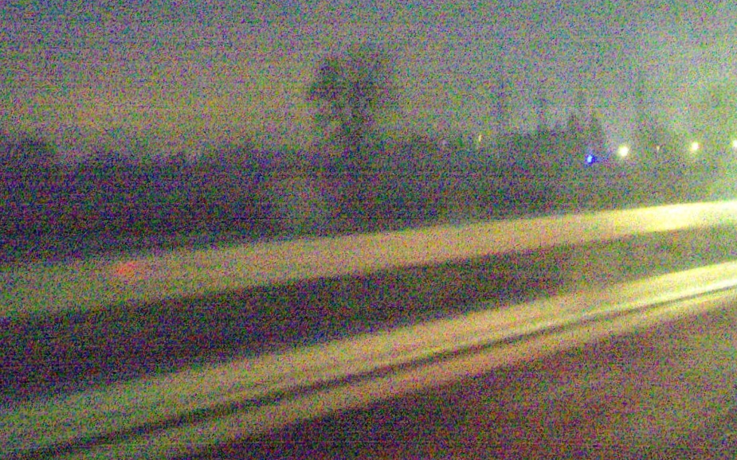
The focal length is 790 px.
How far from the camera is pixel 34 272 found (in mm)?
6826

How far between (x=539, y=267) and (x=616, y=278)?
0.91 m

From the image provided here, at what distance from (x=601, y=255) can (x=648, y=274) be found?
83cm

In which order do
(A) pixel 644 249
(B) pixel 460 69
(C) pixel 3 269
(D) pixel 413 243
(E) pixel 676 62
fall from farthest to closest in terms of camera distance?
(A) pixel 644 249 → (D) pixel 413 243 → (C) pixel 3 269 → (E) pixel 676 62 → (B) pixel 460 69

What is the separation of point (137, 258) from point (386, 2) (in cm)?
583

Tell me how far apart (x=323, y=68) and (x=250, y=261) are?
6046 mm

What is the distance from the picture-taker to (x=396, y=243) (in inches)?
369

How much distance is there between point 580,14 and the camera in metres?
2.44

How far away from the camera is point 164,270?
7.50m

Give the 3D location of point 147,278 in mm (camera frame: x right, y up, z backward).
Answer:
(-2040, -422, -7381)

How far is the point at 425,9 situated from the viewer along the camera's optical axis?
1.97 m

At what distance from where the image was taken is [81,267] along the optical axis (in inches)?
283

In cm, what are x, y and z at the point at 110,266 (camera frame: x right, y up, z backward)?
(-238, -31, -736)

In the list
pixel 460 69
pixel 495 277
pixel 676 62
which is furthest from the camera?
pixel 495 277

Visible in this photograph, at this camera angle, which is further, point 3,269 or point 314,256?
point 314,256

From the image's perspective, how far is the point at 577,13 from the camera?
258 cm

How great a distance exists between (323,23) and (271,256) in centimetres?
666

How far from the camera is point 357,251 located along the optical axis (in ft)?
29.2

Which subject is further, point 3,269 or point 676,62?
point 3,269

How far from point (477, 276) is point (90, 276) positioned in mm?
4024

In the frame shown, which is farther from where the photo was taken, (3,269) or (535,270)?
(535,270)

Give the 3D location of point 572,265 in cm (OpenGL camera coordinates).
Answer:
(247, -41, -967)

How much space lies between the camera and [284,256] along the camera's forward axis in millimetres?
8375
